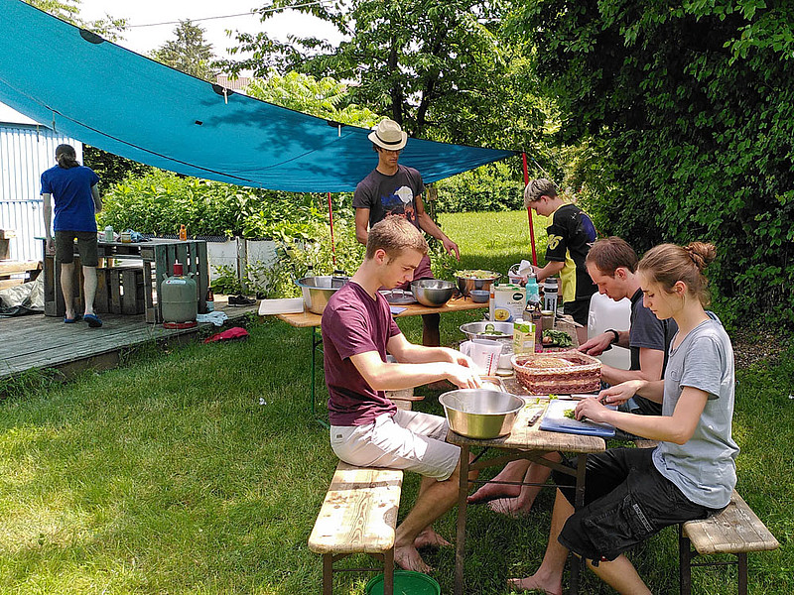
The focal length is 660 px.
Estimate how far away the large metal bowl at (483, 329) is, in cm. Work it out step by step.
Edges: (459, 329), (513, 330)
Real size ≈ 24.6 cm
Size in the image = √((513 − 459)² + (330 − 329)²) = 54 px
Distance = focal length × real size / size in the image = 660 × 24.6 / 54 = 300.7 cm
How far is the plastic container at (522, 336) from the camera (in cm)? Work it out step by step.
Edges: (521, 319), (521, 354)
Real size ≈ 15.1 cm
Size in the image = 354 − 319 = 35 px
Distance = focal length × real size / size in the image = 660 × 15.1 / 35 = 284.7 cm
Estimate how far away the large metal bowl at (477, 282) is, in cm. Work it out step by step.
Edges: (455, 277), (500, 275)
Real size ≈ 27.9 cm
Size in the image = √((500 − 455)² + (277 − 275)²) = 45 px
Distance = focal length × real size / size in the image = 660 × 27.9 / 45 = 409.2 cm
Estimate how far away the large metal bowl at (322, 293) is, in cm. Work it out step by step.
Edges: (295, 281), (347, 281)
Real size ≈ 29.3 cm
Size in the image = 347 − 295 = 52 px
Distance = focal length × real size / size in the image = 660 × 29.3 / 52 = 371.9 cm
